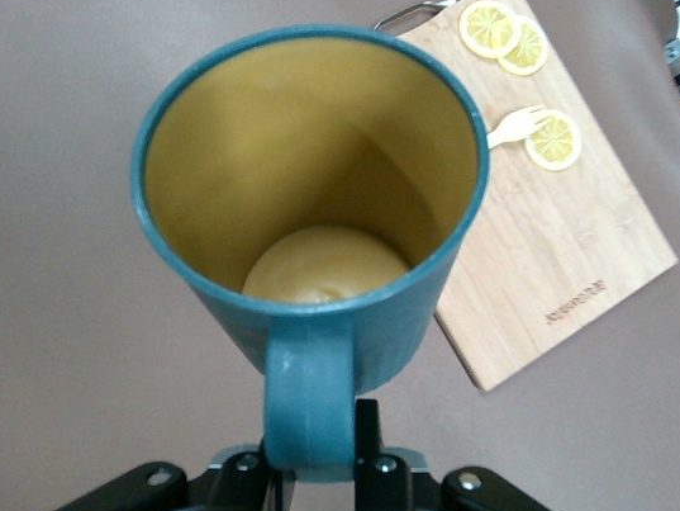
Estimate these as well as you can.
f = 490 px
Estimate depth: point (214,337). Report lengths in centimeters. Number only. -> 42.9
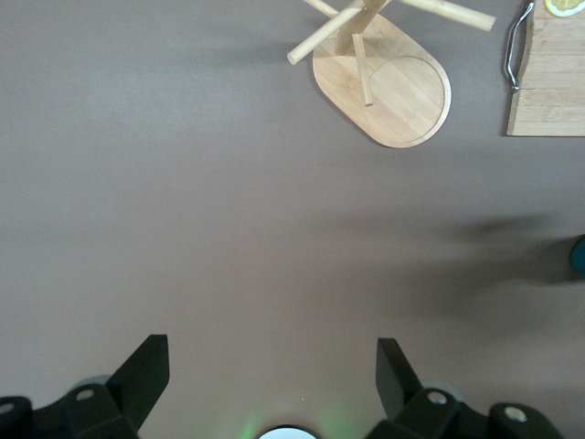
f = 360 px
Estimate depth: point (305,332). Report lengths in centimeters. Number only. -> 63.4
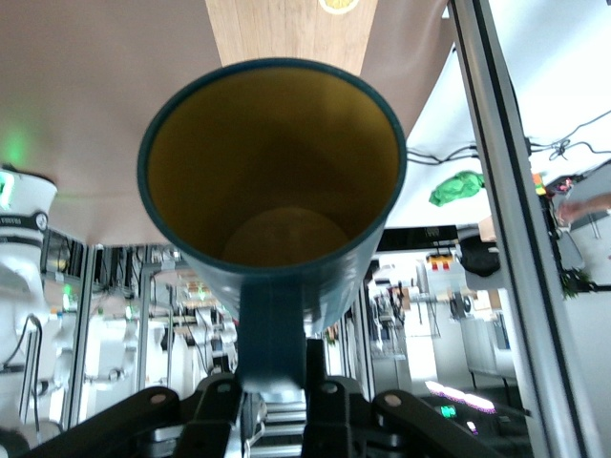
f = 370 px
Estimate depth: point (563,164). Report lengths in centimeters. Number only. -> 113.8
